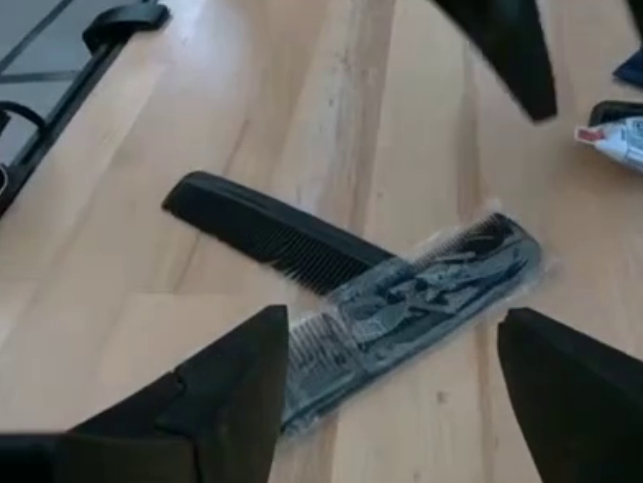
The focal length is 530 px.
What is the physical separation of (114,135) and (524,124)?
0.218 metres

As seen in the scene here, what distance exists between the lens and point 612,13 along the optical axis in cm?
28.9

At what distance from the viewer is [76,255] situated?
24.2 centimetres

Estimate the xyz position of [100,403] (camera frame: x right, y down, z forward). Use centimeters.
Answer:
(-7.7, 5.7, 19.0)

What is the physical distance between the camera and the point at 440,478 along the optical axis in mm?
152

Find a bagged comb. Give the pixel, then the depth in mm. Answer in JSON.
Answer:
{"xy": [410, 293], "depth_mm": 189}

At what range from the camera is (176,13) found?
39.0cm

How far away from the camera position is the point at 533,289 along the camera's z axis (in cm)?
18.6

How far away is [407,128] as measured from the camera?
0.257 metres

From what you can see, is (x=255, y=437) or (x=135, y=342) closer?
(x=255, y=437)

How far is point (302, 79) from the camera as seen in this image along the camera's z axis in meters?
0.302

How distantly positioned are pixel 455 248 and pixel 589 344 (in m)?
0.118

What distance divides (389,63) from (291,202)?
114 millimetres

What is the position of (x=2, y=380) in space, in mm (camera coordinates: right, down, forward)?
(-120, 52, 205)

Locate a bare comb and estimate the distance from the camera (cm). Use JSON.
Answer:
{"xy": [278, 232], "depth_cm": 22.4}

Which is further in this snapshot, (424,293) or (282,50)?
(282,50)

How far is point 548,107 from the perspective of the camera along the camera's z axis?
17.7 cm

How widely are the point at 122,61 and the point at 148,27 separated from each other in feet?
0.134

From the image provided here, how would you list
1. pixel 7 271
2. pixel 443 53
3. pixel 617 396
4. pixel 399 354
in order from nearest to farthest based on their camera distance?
pixel 617 396, pixel 399 354, pixel 7 271, pixel 443 53
